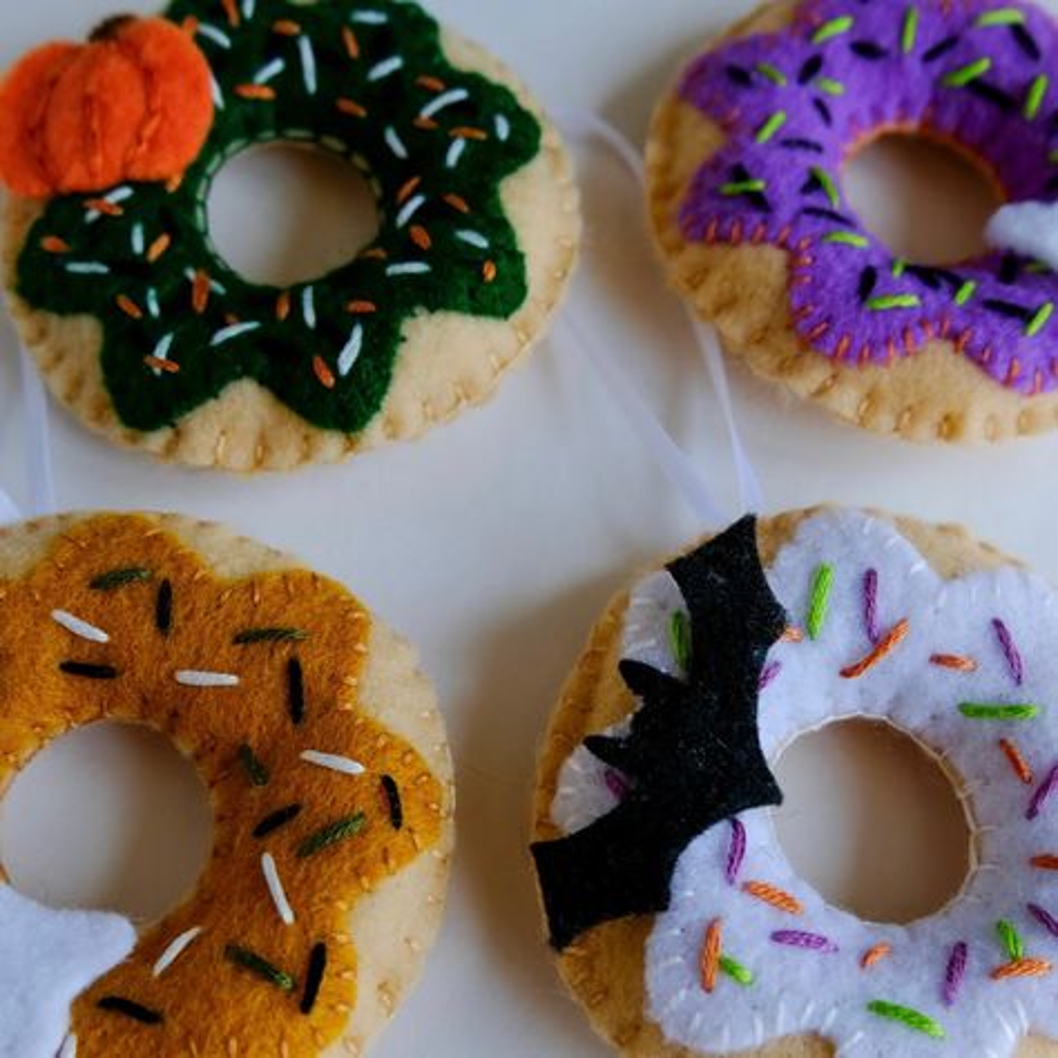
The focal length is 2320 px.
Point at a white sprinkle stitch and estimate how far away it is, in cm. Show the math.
Position in the image: (277, 889)
Opposite edges: (264, 855), (291, 925)
Span in the image = √((291 − 264)² + (925 − 855)²) = 75 px
Real span ≈ 1.0 cm
Depth = focal length × real span / span in the image = 2320 × 1.0 / 75 = 30.9 cm
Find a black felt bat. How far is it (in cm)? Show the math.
Position in the image: (677, 746)
Opposite edges: (565, 947), (753, 518)
Span in the image = √((753 − 565)² + (947 − 518)²) = 468 px
Real span ≈ 6.6 cm
Depth = focal length × real span / span in the image = 2320 × 6.6 / 468 = 32.7 cm
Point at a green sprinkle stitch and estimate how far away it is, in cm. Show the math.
Position in the image: (998, 710)
Opposite edges: (960, 710), (1039, 713)
Span in the image = √((1039 − 960)² + (713 − 710)²) = 79 px
Real span ≈ 1.1 cm
Depth = focal length × real span / span in the image = 2320 × 1.1 / 79 = 32.3 cm
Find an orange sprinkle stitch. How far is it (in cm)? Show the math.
Position in the image: (880, 650)
Opposite edges: (844, 677), (909, 623)
Span in the image = √((909 − 844)² + (677 − 623)²) = 85 px
Real span ≈ 1.2 cm
Depth = focal length × real span / span in the image = 2320 × 1.2 / 85 = 32.8 cm
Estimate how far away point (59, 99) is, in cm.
36.3
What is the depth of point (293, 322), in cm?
35.8
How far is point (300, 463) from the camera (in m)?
0.36
